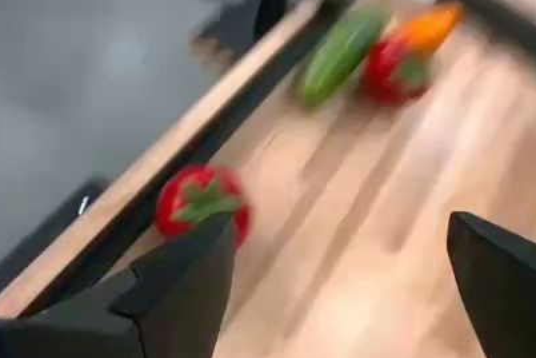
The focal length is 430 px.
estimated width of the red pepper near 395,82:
6.4 cm
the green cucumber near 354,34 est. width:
4.1 cm
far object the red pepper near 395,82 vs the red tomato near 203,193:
The red pepper
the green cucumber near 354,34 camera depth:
43.2 cm
